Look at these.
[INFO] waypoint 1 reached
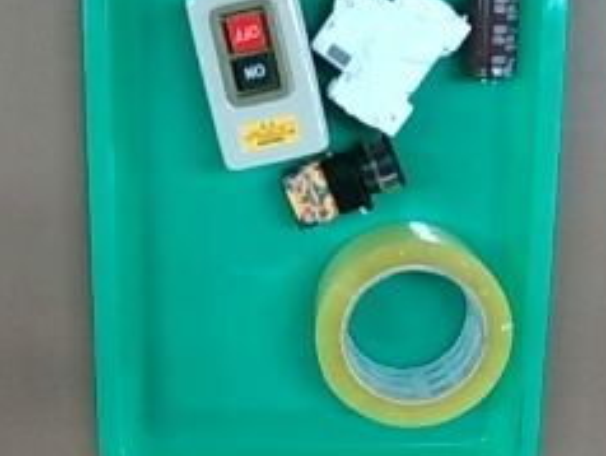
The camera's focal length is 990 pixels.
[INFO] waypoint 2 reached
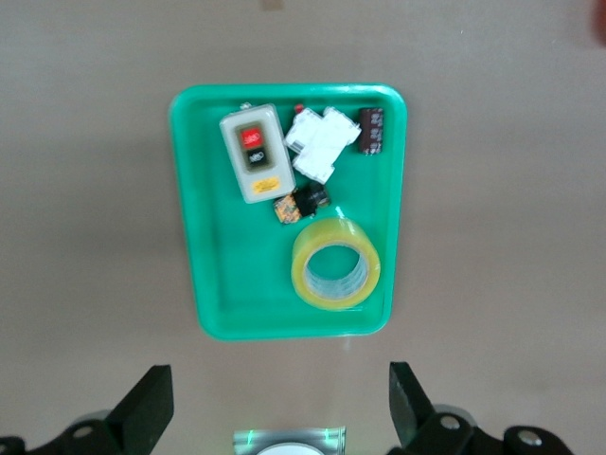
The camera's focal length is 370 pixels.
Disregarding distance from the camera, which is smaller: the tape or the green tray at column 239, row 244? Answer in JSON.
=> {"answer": "tape"}
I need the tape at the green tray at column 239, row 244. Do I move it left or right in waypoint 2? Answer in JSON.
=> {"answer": "left"}
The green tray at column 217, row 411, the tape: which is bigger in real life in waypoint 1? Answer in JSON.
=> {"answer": "green tray"}
